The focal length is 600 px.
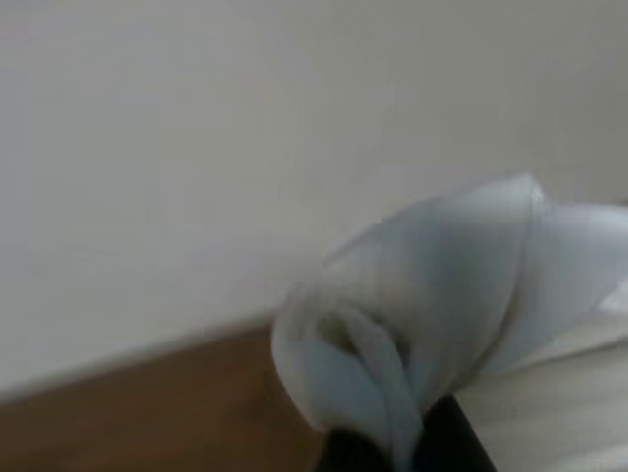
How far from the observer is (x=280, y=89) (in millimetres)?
467

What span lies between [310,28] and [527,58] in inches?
7.25

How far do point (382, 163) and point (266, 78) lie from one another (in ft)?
0.418

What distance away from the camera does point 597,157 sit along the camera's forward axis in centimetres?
55.1

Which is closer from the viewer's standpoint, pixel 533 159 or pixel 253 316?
pixel 533 159

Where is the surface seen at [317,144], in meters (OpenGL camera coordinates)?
(0.004, 0.077, -0.502)

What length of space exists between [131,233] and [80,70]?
14.8 centimetres

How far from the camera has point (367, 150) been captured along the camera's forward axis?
0.511 m

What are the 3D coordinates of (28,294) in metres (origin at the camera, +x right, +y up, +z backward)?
(-0.247, -0.050, -0.559)

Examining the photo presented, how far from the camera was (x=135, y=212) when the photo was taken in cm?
52.1

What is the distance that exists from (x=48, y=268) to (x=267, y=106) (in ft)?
0.788

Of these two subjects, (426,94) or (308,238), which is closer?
(426,94)

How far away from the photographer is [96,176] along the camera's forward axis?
0.494 metres

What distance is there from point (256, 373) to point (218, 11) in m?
0.311

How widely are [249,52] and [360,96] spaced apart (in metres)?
0.094

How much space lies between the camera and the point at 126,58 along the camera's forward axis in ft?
1.439

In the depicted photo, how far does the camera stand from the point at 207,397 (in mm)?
553

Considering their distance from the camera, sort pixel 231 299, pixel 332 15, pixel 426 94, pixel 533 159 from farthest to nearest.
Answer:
pixel 231 299, pixel 533 159, pixel 426 94, pixel 332 15

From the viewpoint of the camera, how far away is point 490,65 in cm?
47.6

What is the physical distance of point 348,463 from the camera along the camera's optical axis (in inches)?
2.70

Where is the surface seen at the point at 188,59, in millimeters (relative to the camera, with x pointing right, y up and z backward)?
(-90, 129, -445)

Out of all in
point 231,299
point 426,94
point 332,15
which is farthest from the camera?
point 231,299

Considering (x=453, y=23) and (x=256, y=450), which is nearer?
(x=453, y=23)
